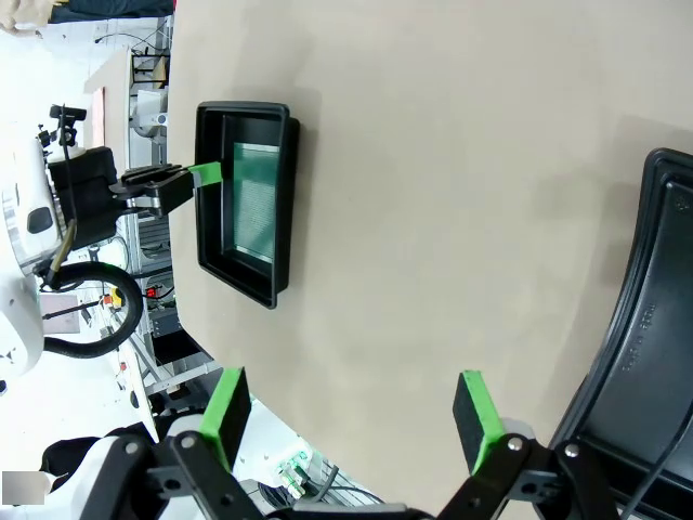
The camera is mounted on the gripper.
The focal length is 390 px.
[request] distance camera the point at (642, 438)
Reply in plain English.
[reply] It's about 17.2 centimetres away.
[request] Estimate the true distance between the point at (452, 468) and the point at (627, 493). Reply in plain English.
[reply] About 15.5 centimetres apart.
[request] How far away from the viewer does the point at (452, 468) sit? Reply in plain English.
[reply] Roughly 28.8 centimetres.
[request] How far into the scene is the point at (332, 467), counting from the camera? Reply in plain English.
[reply] About 62.8 centimetres.
[request] Determine whether the point at (335, 234) or the point at (627, 493) is closer to the camera. Reply in plain English.
[reply] It looks like the point at (627, 493) is nearer.
[request] If I'm looking through this camera, how far away is the point at (91, 103)? Reply in plain English.
[reply] The camera is 157.4 centimetres from the point at (91, 103).
[request] What is the direct line distance between the point at (238, 248) and the point at (332, 467)? Reply in plain English.
[reply] roughly 43.3 centimetres
